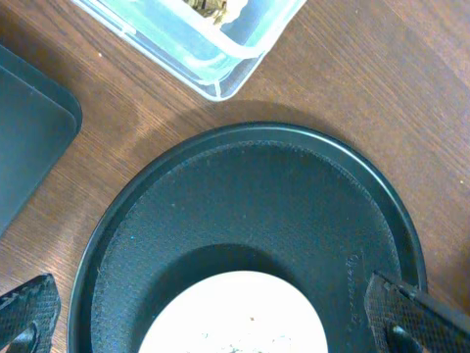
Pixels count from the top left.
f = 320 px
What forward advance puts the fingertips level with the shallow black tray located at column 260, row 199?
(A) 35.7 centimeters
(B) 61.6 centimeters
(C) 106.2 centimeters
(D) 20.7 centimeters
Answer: D
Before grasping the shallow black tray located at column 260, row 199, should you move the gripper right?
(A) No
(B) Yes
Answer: B
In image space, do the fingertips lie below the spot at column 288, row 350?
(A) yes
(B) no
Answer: B
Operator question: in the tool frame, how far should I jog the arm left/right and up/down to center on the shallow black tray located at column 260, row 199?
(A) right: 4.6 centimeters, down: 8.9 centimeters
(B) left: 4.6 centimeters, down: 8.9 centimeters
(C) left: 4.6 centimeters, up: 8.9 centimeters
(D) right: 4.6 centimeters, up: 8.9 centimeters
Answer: A
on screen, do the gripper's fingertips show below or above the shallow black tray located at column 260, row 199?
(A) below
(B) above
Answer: A
